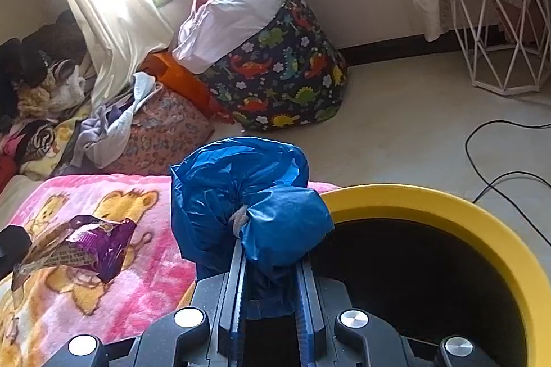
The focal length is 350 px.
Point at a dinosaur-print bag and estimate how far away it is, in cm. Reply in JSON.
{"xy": [283, 77], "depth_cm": 117.0}
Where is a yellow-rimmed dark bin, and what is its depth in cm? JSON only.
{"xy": [427, 260], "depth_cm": 24.9}
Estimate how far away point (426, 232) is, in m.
0.239
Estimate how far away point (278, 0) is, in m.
1.076
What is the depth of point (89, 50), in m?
1.657
